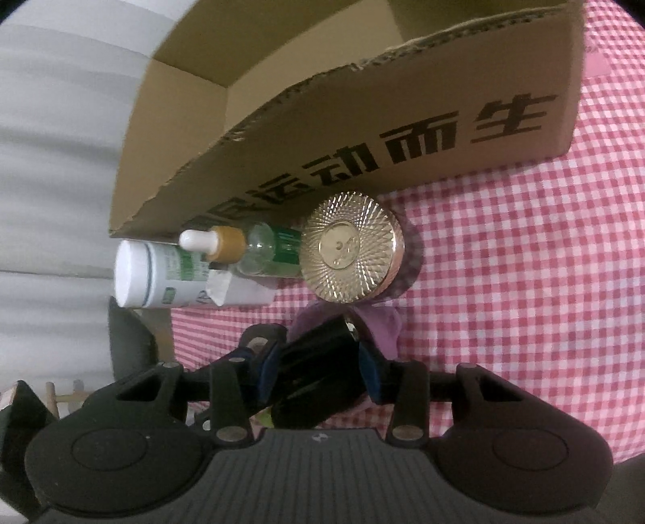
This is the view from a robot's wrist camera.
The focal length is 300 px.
**Question:** The surface at column 415, row 285 is how far from the camera, in centimeters?
**Answer:** The surface at column 415, row 285 sits about 16.3 centimetres away.

**Question:** What's the 3D distance the surface at column 406, row 409 to the surface at column 281, row 235, in centimeters?
**Answer:** My estimate is 12.7 centimetres.

**Question:** How far is the surface at column 311, row 352 from me, looking through this camera, in centimeters?
**Answer:** The depth is 14.6 centimetres.

**Question:** What's farther from the viewpoint: the surface at column 281, row 235 or the surface at column 406, row 409?
**Answer:** The more distant is the surface at column 281, row 235.

**Question:** closest to cam between the surface at column 259, row 506 and the surface at column 330, row 175?
**Answer:** Going with the surface at column 259, row 506.

**Question:** I'm wondering how far the surface at column 311, row 352 is from the surface at column 330, row 175. (in centimeters)
**Answer:** It's about 8.7 centimetres.

